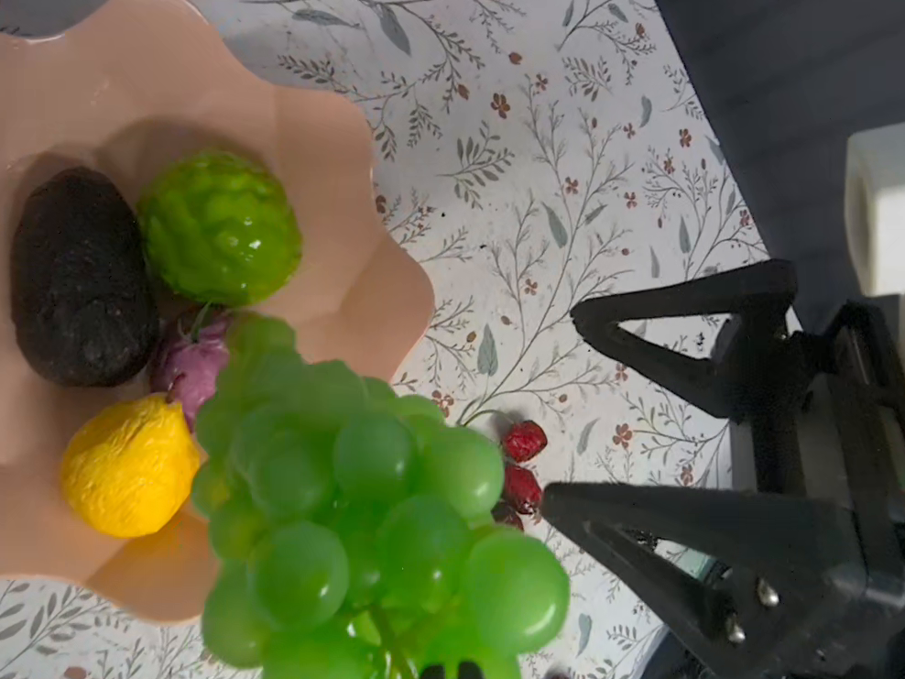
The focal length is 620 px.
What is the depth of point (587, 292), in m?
0.473
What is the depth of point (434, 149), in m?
0.415
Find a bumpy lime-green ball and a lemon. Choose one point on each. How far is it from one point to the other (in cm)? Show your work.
Bumpy lime-green ball: at (217, 214), depth ~ 26.4 cm
Lemon: at (131, 458), depth ~ 24.7 cm
Difference in the image plane ~ 9.9 cm
Depth difference = 26.4 - 24.7 = 1.7 cm
Distance = sqrt(difference in the image plane**2 + depth difference**2) = sqrt(9.9**2 + 1.7**2) = 10.0 cm
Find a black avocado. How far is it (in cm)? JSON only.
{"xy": [82, 287], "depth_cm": 25.6}
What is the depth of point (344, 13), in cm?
39.0
